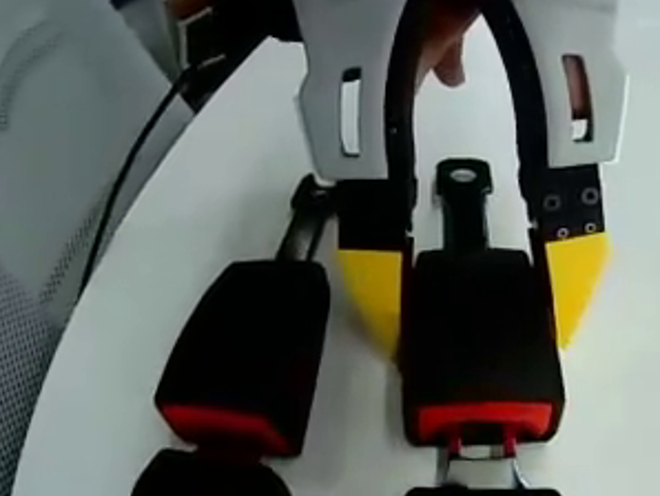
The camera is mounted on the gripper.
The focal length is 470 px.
which one closer to camera, the surface at <339, 415> or the surface at <401, 85>?
the surface at <401, 85>

Who's farther from the camera here, the surface at <579, 98> or the surface at <616, 211>?
the surface at <616, 211>

How much greater is the camera distance to the surface at <645, 129> than to the surface at <344, 335>?
88 mm

Quick one: depth of the surface at <468, 260>?
164 mm

